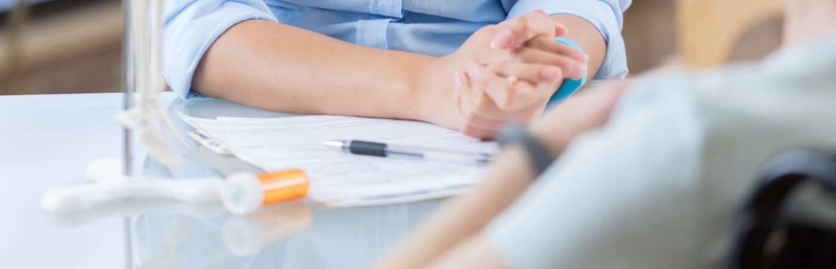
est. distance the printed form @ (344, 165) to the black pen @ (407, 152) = 2.4 inches.
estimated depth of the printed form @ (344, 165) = 36.5 inches.
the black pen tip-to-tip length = 5.6 inches.
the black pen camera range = 37.6 inches.
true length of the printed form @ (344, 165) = 9.9 inches.
